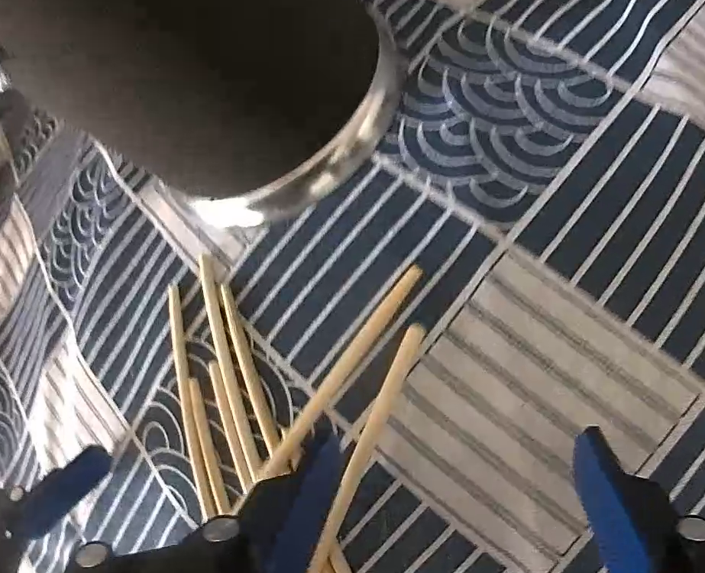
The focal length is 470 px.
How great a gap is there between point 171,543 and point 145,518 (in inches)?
0.66

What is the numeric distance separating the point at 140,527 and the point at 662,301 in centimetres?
21.3

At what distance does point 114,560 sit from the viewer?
0.07 meters

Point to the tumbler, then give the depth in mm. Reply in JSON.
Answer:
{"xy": [147, 3], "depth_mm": 84}

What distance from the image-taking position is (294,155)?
0.15 meters

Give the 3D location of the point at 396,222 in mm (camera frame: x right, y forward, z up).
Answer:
(14, 150, 21)

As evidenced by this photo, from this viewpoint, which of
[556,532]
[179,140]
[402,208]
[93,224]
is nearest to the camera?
[556,532]

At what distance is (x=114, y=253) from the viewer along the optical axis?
205mm

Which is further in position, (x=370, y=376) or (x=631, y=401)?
(x=370, y=376)

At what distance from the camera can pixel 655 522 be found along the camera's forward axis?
2.55 inches

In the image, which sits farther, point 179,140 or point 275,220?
point 275,220

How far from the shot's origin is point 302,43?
4.80 inches

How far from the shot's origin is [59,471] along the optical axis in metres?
0.16

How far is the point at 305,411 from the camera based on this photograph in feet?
0.48

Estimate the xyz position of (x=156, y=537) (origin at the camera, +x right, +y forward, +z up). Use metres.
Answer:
(-0.087, 0.163, -0.099)

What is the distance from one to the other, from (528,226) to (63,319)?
22.6 cm

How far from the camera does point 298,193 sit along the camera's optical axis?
164 mm

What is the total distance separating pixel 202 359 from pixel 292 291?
0.149ft
